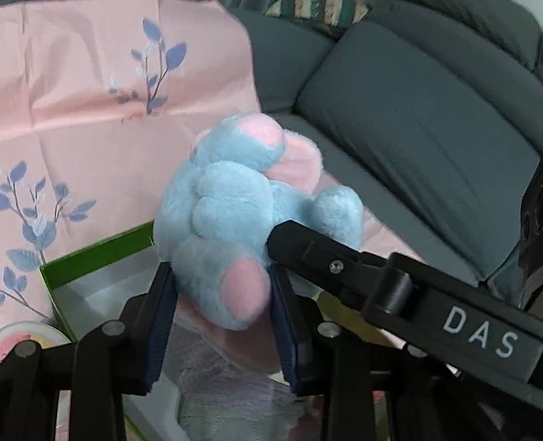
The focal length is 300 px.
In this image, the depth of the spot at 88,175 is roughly 32.4 cm.
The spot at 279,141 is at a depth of 11.9 cm.
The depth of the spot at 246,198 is 11.2 cm.
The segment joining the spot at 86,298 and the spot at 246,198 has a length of 20.8 cm.
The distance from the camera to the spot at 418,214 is 62.2 cm.
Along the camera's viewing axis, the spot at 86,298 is 22.7 cm out.
